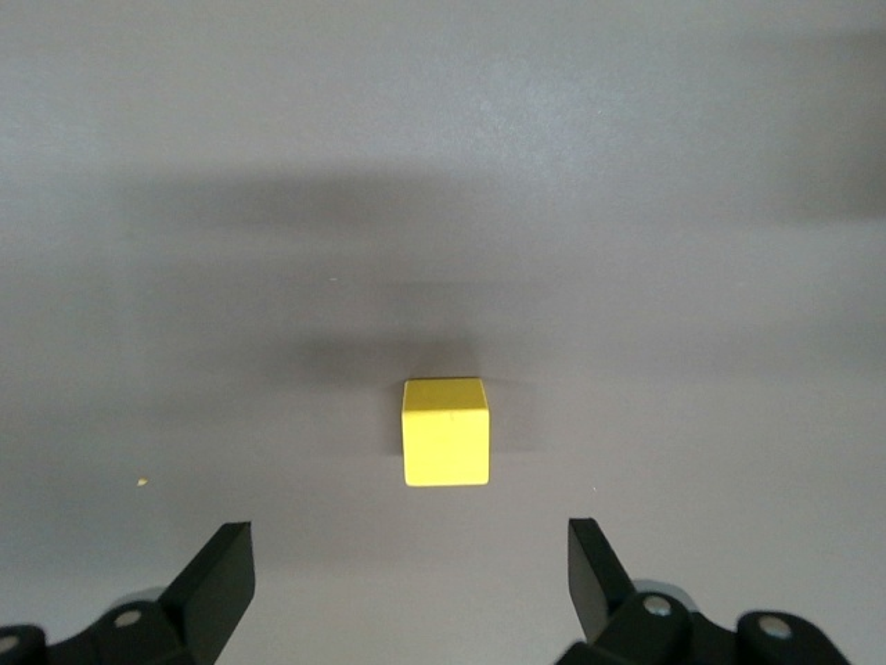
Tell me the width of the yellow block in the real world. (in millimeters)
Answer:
51 millimeters
